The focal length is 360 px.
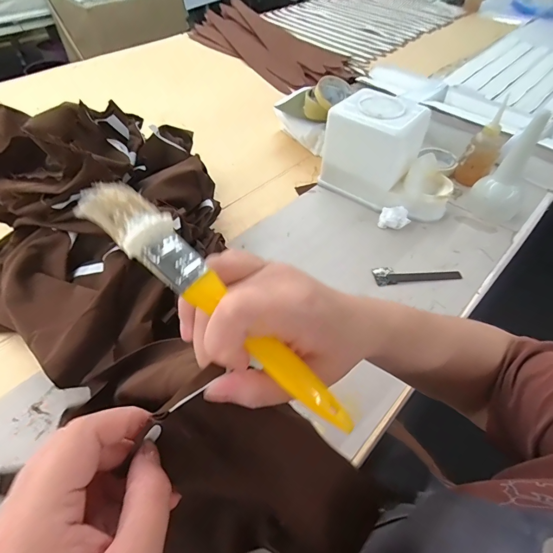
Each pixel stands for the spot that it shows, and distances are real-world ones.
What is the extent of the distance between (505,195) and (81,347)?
2.387 ft

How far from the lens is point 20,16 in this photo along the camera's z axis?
1714 mm

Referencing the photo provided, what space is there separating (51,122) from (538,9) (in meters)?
2.24

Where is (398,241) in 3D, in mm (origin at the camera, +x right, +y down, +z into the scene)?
(220, -64, 641)

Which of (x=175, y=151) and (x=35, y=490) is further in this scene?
(x=175, y=151)

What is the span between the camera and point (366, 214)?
69.4 centimetres

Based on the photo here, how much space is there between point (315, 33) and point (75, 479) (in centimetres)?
157.5

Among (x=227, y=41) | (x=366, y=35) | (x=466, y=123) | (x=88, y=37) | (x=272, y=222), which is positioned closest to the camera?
(x=272, y=222)

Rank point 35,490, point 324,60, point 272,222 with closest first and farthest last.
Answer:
point 35,490 < point 272,222 < point 324,60

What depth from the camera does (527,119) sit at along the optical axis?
814mm

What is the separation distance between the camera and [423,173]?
677 millimetres

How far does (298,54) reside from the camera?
43.19 inches

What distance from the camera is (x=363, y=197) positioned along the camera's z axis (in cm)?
70.4

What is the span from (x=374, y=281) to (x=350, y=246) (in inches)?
3.19

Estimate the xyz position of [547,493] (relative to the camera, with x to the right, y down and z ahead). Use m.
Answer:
(0.177, 0.142, 0.233)

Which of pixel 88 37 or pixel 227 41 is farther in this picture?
pixel 88 37

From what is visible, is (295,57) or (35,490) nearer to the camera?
(35,490)

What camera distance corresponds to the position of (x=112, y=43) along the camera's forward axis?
1.94 metres

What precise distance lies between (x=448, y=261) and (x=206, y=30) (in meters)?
1.14

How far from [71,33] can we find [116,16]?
1.004 feet

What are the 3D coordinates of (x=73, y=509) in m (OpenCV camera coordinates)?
(-0.082, 0.095, 0.145)

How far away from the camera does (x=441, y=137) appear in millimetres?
835

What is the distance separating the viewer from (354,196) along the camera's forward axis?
714 mm
